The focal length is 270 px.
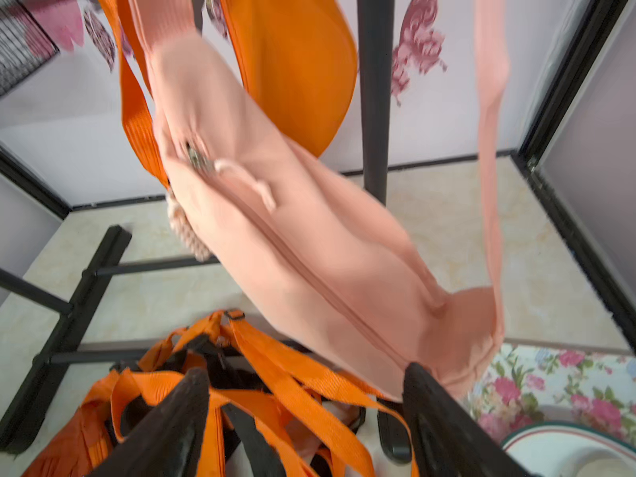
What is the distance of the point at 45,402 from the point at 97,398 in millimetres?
192

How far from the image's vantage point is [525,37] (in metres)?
0.450

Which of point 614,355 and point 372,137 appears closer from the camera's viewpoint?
point 372,137

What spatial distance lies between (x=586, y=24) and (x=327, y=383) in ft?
2.032

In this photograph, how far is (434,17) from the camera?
16.98 inches

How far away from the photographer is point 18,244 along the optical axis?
0.641m

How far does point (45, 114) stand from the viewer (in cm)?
54.3

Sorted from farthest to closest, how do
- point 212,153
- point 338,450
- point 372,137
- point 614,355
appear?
point 614,355
point 338,450
point 372,137
point 212,153

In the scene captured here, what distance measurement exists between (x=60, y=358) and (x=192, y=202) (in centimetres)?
47.6

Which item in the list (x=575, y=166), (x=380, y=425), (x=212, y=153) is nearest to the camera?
(x=212, y=153)

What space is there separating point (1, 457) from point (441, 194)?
0.832 m

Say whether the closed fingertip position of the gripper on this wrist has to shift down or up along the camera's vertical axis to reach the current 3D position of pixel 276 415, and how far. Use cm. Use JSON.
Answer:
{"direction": "down", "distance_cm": 13.5}

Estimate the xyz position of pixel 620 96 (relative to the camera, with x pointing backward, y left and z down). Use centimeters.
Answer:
(-41.3, -44.8, -19.7)

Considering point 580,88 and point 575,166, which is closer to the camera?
point 580,88

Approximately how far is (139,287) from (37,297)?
5.81 inches

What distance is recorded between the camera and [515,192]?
51.4 centimetres

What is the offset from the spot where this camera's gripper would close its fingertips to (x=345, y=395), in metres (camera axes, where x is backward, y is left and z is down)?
(-0.206, -0.033, 0.114)

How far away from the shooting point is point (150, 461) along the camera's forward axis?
6.3 cm

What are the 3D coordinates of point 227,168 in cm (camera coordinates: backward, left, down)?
(-18.7, 6.6, -4.7)

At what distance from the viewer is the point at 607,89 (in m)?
0.430

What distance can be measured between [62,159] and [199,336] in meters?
0.632

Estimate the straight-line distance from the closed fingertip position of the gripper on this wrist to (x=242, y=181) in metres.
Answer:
0.137

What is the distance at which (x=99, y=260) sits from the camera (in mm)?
540

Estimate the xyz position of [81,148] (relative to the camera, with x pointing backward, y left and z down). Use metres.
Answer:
(-0.608, 0.572, -0.203)

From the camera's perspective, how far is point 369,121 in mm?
197

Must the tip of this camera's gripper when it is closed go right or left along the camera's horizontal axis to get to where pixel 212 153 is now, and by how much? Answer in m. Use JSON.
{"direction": "left", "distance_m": 0.071}
